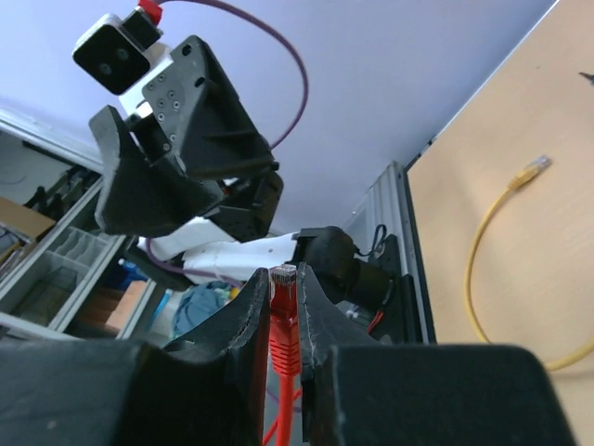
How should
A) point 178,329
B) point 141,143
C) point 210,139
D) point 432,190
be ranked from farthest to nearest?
point 178,329, point 432,190, point 141,143, point 210,139

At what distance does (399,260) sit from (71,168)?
8.684 ft

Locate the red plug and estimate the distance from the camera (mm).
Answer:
(283, 295), 142 mm

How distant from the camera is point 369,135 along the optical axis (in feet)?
2.21

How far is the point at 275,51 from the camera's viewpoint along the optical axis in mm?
593

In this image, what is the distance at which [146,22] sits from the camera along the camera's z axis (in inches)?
10.57

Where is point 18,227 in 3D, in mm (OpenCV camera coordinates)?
(-1444, 8, 1866)

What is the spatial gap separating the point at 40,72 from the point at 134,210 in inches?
24.67

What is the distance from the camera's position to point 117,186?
0.21m

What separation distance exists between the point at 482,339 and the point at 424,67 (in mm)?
432

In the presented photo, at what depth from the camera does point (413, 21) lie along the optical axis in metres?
0.54

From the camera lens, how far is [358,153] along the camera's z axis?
0.70 metres

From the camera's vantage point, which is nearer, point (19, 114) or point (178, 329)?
point (19, 114)

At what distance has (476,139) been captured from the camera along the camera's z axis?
48.8cm

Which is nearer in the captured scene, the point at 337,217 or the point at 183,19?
the point at 183,19

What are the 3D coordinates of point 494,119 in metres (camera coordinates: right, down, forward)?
(0.253, -0.137, 0.470)

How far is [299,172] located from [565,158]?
1.582 ft

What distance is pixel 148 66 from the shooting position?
0.28 m
